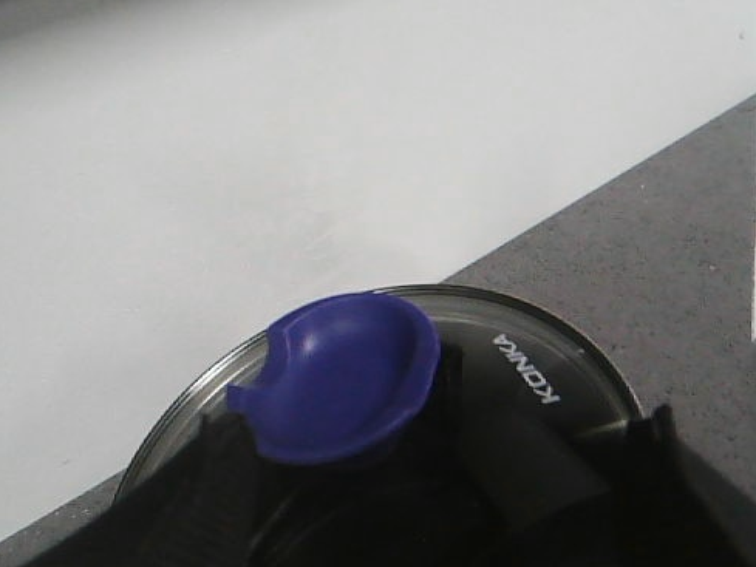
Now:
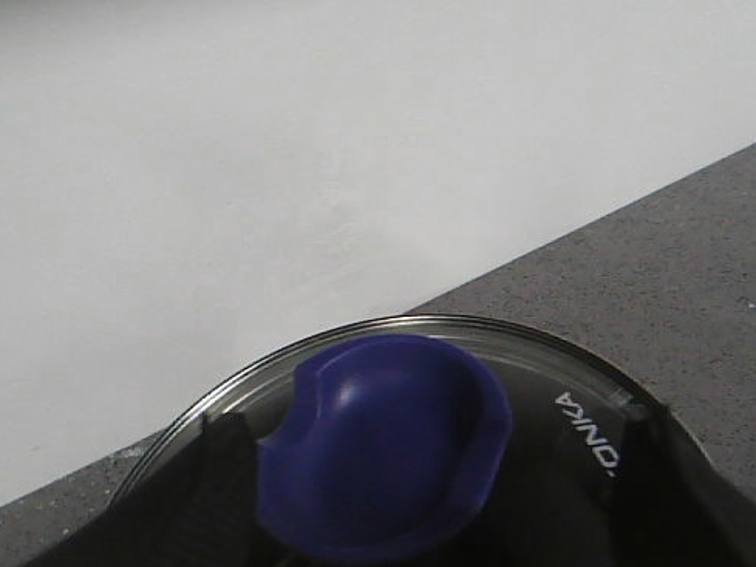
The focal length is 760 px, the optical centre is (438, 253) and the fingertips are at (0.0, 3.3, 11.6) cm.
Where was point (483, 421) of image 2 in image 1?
[417, 348]
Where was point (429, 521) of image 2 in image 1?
[374, 420]
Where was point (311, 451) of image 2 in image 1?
[285, 390]
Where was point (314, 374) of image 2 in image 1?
[282, 331]
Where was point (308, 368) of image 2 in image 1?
[277, 327]
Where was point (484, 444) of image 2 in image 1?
[420, 364]
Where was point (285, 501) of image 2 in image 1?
[270, 430]
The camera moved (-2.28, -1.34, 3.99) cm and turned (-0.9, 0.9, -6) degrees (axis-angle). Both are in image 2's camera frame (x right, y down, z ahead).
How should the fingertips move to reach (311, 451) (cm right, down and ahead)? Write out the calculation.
In image 1: (285, 390)
Lens distortion: small
With the camera's turn undone = (285, 390) rotated by (0.9, -0.9, 6) degrees = (260, 361)
Shift in y = 361 - 451 = -90 px
Pixels from centre = 361 - 253 = 108 px
Depth = (focal length * move down - pixels from centre * move ahead) / shift = (760 * (-1.34) - 108 * 3.99) / (-90) = (-1018.4 - 430.92) / (-90) = -1449.32 / (-90) = 16.1 cm
Right of the camera = (x - centre x) * depth / focal length = (311 - 438) * 16.1 / 760 = -2.7 cm
Down from the camera = (y - centre y) * depth / focal length = (451 - 253) * 16.1 / 760 = 4.2 cm
Offset = (right, down, depth) - fingertips = (-2.7, 4.2, 16.1) - (0.0, 3.3, 11.6) = (-2.7, 0.9, 4.5) cm
If I closed now, would that point be between the fingertips? no
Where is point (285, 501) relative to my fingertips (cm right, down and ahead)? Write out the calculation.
In image 1: (270, 430)
Lens distortion: small
With the camera's turn undone = (270, 430) rotated by (0.9, -0.9, 6) degrees = (241, 399)
Shift in y = 399 - 501 = -102 px
Pixels from centre = 399 - 253 = 146 px
Depth = (focal length * move down - pixels from centre * move ahead) / shift = (760 * (-1.34) - 146 * 3.99) / (-102) = (-1018.4 - 582.54) / (-102) = -1600.94 / (-102) = 15.7 cm
Right of the camera = (x - centre x) * depth / focal length = (285 - 438) * 15.7 / 760 = -3.2 cm
Down from the camera = (y - centre y) * depth / focal length = (501 - 253) * 15.7 / 760 = 5.1 cm
Offset = (right, down, depth) - fingertips = (-3.2, 5.1, 15.7) - (0.0, 3.3, 11.6) = (-3.2, 1.8, 4.1) cm
If I closed now, would that point be between the fingertips? no
